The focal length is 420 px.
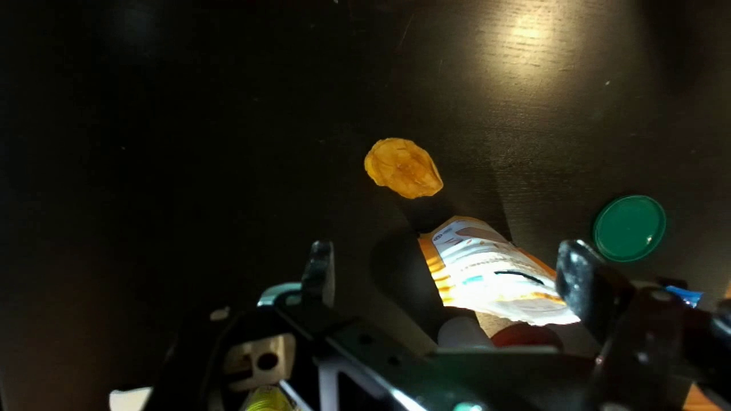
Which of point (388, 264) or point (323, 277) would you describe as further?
point (388, 264)

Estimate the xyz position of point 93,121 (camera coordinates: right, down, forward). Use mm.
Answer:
(-293, -93, 448)

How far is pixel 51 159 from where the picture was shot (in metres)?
0.458

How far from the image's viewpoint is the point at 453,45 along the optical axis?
0.443m

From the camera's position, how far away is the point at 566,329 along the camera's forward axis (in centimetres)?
56.3

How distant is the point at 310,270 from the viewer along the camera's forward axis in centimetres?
13.6

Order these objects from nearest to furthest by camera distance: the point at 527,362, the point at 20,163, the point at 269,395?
1. the point at 527,362
2. the point at 269,395
3. the point at 20,163

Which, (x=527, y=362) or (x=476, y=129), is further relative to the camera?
(x=476, y=129)

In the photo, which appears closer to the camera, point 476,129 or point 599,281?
point 599,281

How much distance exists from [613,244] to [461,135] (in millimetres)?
245

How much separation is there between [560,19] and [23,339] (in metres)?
0.731

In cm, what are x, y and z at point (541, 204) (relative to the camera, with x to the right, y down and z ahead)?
(20.9, -0.5, 50.4)

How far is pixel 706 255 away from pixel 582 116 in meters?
0.260

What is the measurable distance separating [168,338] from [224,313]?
1.634 feet

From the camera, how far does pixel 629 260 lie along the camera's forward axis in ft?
1.750

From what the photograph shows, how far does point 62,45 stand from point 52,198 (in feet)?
0.545

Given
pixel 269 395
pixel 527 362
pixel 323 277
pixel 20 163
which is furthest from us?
pixel 20 163

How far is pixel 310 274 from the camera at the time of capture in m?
0.133

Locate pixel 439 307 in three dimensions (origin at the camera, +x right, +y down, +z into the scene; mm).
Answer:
(93, 129, 543)

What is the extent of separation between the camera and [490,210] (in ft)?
1.651

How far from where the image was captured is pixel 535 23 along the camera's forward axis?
44.1 centimetres

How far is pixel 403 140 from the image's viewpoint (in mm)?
463

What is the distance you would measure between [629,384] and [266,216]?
17.70 inches
